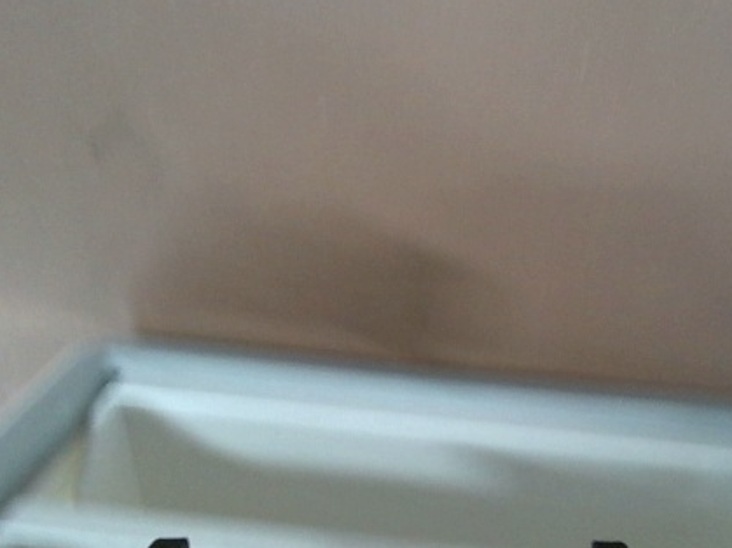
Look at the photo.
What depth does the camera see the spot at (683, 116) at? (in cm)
19.9 cm

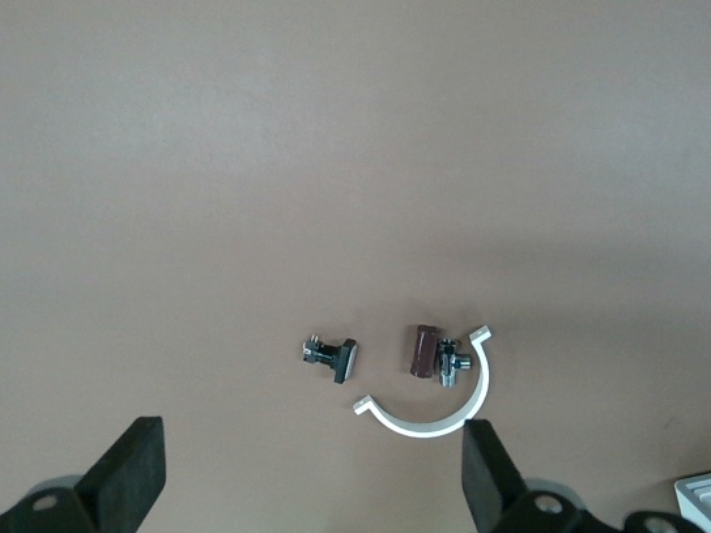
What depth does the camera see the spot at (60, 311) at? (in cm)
66.1 cm

